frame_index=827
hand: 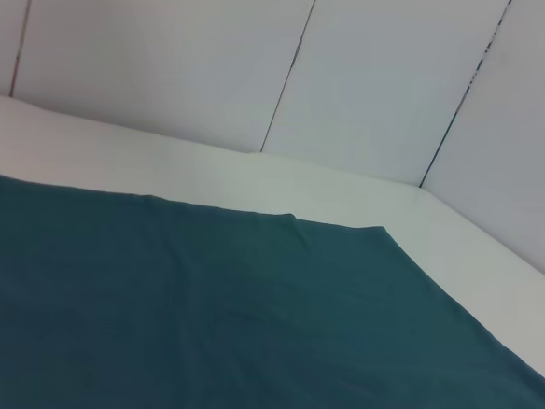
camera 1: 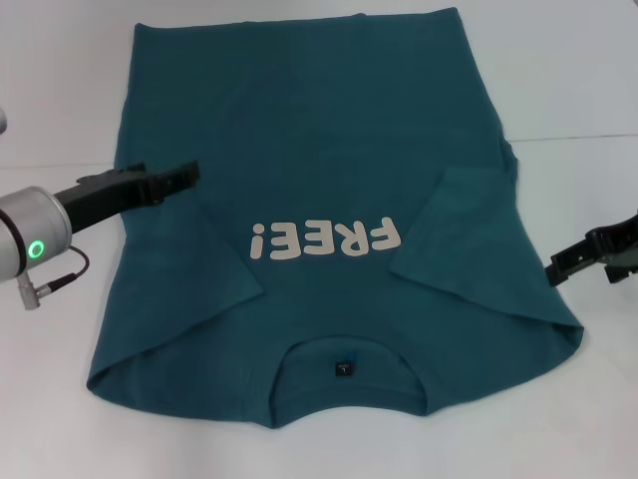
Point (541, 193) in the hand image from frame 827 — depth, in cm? about 95.1 centimetres
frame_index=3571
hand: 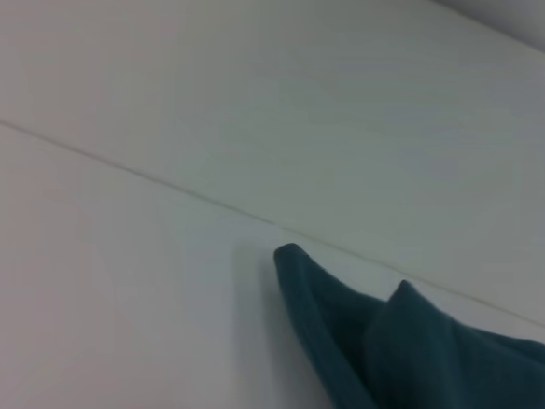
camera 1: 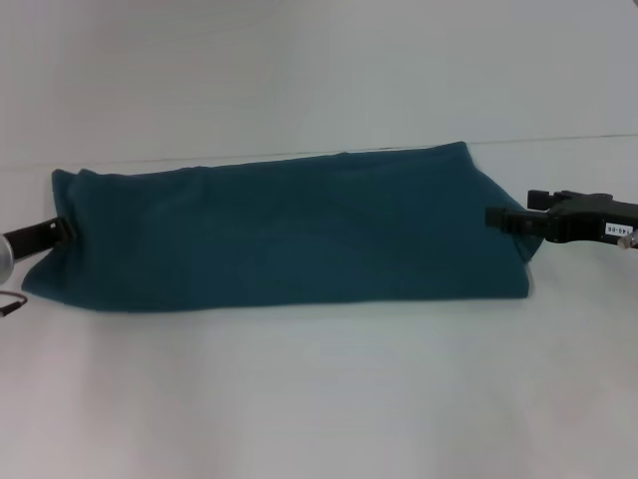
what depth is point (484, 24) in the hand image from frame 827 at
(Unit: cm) about 105.9 centimetres
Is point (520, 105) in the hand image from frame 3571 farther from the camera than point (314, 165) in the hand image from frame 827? nope
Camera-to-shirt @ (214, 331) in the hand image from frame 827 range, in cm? about 46.1 centimetres
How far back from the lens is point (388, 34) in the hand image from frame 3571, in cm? about 65.8 centimetres
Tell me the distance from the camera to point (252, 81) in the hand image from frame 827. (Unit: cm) about 93.1 centimetres
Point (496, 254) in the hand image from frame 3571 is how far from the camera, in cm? about 39.8 centimetres
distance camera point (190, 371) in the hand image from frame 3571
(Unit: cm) about 24.2 centimetres
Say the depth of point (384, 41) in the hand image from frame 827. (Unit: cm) about 99.5 centimetres
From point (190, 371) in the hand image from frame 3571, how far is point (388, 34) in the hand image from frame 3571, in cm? about 52.1 centimetres
